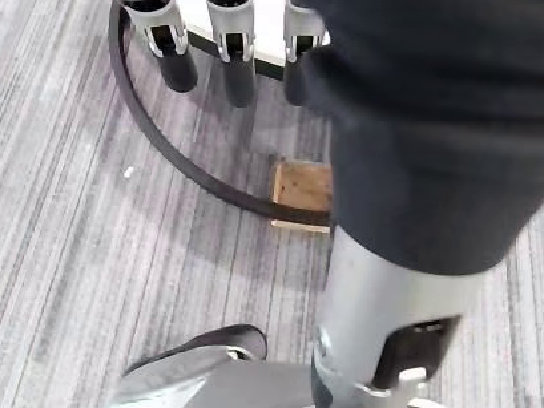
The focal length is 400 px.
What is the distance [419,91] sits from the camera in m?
0.060

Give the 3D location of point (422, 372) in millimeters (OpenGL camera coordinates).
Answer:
(36, -40, -97)

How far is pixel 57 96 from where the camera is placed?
0.626m

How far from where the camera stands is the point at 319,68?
68 millimetres

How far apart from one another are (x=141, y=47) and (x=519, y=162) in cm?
70.1

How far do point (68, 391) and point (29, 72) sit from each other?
47.4cm

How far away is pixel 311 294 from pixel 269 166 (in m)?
0.200

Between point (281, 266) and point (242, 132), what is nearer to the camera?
point (281, 266)

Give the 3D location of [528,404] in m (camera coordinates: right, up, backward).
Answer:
(0.350, -0.273, -0.546)

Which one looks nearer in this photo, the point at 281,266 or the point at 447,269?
the point at 447,269

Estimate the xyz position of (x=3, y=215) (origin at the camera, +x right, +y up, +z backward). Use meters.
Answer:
(-0.373, -0.016, -0.568)

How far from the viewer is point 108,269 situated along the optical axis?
0.555 meters

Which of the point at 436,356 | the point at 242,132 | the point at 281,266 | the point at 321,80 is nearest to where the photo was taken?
the point at 321,80

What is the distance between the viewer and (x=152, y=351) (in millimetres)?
527

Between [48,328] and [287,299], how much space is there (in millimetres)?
313

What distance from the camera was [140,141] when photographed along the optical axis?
2.010 feet

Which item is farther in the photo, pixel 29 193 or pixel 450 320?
pixel 29 193

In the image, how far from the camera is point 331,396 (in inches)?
4.50

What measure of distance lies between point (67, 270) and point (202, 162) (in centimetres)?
23.7

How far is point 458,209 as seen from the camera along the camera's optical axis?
0.067 m

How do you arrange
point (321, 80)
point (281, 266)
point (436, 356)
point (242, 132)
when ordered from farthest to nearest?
point (242, 132), point (281, 266), point (436, 356), point (321, 80)

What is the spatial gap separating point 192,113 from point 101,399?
414mm

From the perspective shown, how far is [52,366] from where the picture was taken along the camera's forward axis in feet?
1.693
